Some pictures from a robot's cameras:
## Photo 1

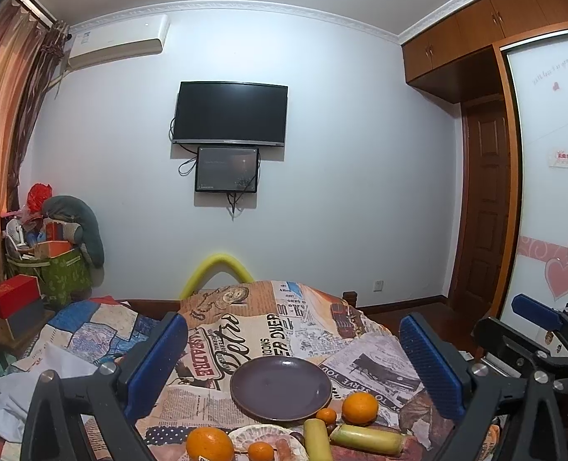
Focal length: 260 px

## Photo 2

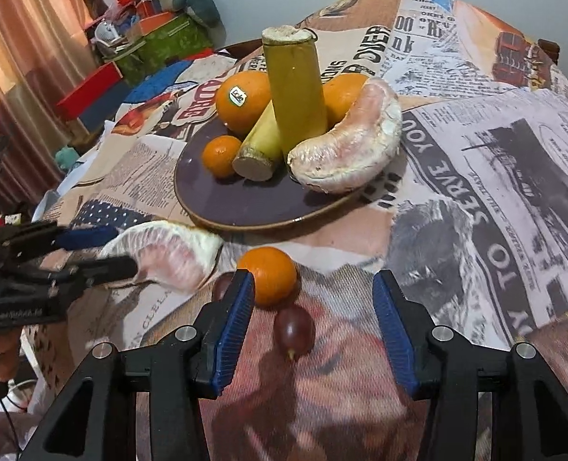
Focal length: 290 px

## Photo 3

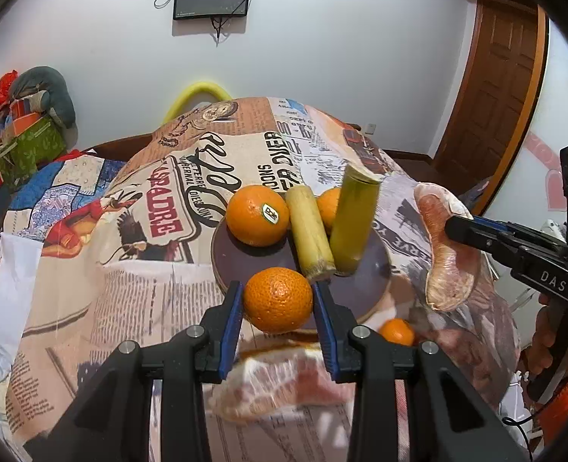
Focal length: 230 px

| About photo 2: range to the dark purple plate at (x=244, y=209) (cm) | 21.9 |
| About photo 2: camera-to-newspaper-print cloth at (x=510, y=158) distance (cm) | 17.9 |
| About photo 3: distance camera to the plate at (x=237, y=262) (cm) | 23.3 |
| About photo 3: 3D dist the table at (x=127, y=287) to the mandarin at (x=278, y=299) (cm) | 17.1 |
